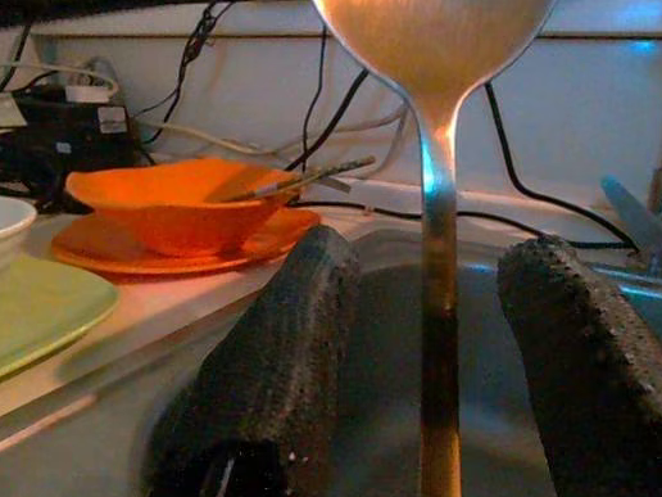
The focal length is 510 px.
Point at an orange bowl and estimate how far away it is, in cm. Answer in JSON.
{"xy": [199, 183], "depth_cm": 49.3}
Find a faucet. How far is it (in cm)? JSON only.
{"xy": [654, 224], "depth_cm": 38.8}
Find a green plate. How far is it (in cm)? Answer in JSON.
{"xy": [45, 303], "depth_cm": 29.9}
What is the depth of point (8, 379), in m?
0.247
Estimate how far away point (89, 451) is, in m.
0.208
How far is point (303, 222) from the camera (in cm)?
46.5
